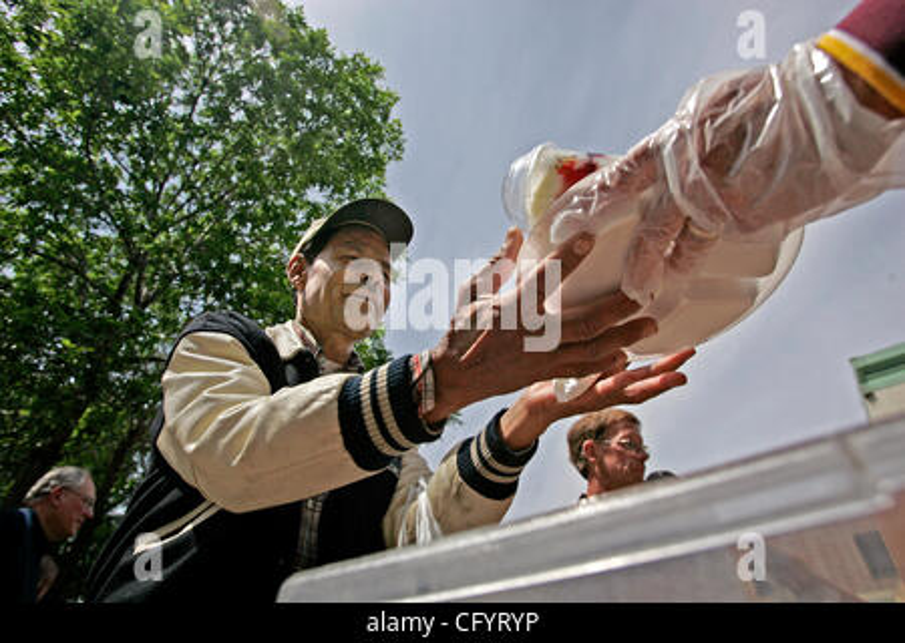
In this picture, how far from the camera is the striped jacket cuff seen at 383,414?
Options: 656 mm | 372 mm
656 mm
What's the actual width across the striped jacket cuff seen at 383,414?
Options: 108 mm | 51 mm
108 mm
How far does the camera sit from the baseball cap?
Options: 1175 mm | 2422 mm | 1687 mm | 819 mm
1175 mm
